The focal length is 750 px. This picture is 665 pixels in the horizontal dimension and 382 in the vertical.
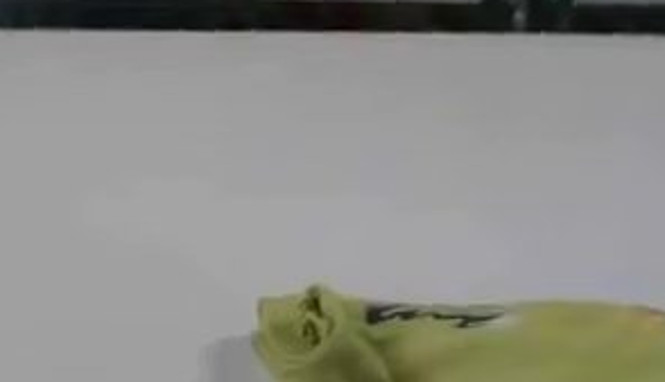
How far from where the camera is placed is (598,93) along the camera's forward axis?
448 millimetres

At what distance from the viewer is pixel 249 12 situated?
1.253 meters

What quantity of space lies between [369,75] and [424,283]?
0.694ft

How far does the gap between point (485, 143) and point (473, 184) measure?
0.045 m

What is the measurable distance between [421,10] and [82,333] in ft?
3.546

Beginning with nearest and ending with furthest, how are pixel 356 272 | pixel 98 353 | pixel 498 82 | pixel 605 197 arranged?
pixel 98 353 < pixel 356 272 < pixel 605 197 < pixel 498 82

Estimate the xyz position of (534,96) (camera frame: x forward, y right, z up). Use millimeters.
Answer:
(444, 120, 56)

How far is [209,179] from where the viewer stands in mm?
362

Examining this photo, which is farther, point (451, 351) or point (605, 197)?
point (605, 197)

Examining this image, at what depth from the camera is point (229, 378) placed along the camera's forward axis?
0.247 metres

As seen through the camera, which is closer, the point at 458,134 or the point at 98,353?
the point at 98,353

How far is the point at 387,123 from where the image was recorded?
41.6 cm

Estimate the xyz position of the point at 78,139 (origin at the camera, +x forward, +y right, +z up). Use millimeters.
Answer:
(401, -137, 28)

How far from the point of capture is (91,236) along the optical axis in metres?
0.321

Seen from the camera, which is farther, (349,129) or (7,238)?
(349,129)

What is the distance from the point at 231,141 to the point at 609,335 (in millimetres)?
220

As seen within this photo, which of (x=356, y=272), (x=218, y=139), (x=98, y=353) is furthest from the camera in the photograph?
(x=218, y=139)

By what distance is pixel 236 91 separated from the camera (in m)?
0.455

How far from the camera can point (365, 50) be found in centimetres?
50.9

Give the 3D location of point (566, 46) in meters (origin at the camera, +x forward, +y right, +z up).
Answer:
(0.511, 0.160, 0.098)

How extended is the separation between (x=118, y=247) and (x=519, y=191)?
185 millimetres

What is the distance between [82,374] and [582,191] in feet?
0.779

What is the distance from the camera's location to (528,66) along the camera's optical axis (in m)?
0.481
